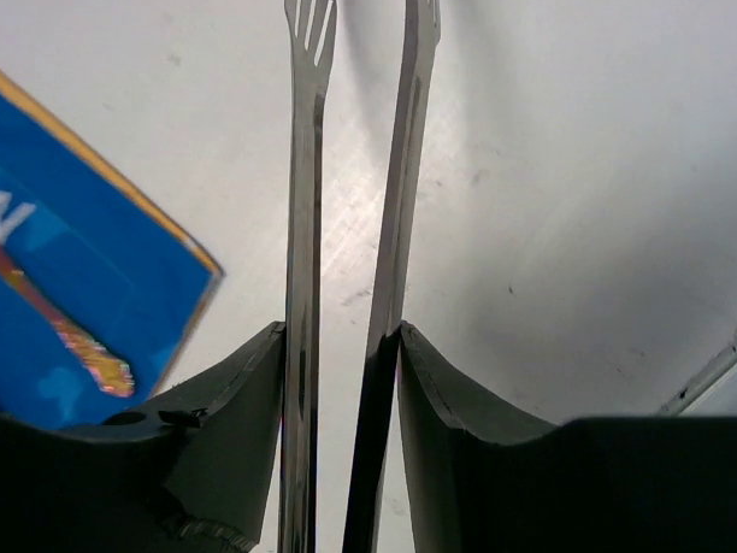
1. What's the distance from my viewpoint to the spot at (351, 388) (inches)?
9.8in
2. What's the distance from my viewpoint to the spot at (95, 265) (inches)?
11.1in
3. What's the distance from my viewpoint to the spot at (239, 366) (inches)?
4.1in
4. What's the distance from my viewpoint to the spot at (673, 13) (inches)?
7.4in
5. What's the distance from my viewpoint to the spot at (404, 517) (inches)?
9.9in
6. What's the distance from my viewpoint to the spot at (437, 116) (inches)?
8.6in
